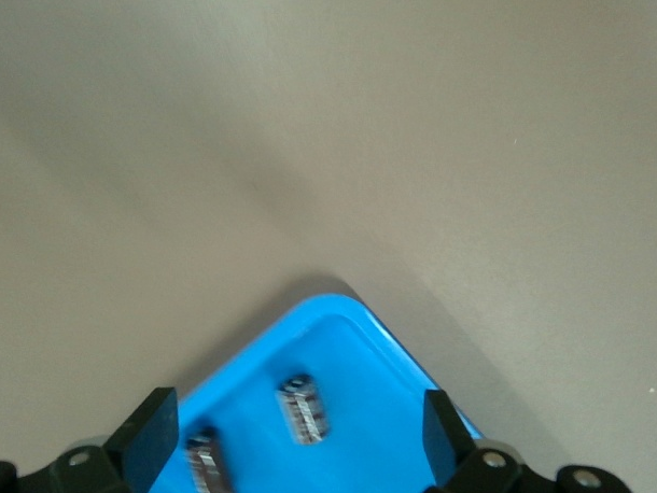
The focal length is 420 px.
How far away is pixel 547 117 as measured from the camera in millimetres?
304

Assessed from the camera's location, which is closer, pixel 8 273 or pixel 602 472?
pixel 602 472

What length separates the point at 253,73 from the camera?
302 mm

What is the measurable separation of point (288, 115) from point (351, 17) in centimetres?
8.1

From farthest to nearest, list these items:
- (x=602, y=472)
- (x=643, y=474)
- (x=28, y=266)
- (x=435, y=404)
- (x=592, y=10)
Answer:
(x=643, y=474), (x=28, y=266), (x=592, y=10), (x=435, y=404), (x=602, y=472)

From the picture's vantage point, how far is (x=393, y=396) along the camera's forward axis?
0.34 metres

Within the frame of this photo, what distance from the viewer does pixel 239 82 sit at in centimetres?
30.3

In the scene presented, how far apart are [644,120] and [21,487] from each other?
1.294ft

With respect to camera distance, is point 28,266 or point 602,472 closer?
point 602,472

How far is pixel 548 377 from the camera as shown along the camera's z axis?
338mm

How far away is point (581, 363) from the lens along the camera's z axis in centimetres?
33.5

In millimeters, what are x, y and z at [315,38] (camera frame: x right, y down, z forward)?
(-10, -148, 298)

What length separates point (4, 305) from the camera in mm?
334

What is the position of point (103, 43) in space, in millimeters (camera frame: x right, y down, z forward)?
(-162, -146, 300)

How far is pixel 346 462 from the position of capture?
1.147 ft

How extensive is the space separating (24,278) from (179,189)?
0.486 feet

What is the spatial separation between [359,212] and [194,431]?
226mm

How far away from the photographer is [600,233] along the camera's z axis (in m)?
0.32

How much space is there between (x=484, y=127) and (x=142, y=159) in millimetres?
255

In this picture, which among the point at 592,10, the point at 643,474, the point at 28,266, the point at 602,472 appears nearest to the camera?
the point at 602,472

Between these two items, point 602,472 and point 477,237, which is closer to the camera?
point 602,472

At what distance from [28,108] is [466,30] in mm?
325

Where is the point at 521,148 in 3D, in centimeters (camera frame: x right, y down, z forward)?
(14.2, -7.2, 30.8)
